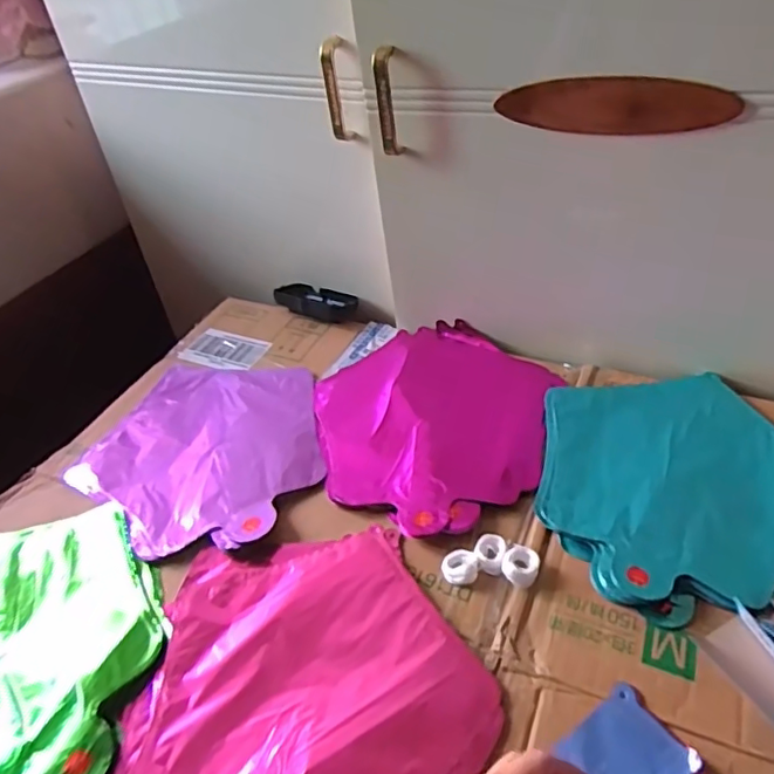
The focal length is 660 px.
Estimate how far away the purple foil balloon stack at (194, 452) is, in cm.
64.6
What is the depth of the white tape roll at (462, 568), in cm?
50.6
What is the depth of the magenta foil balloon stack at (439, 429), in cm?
65.1
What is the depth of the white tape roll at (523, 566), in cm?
50.2
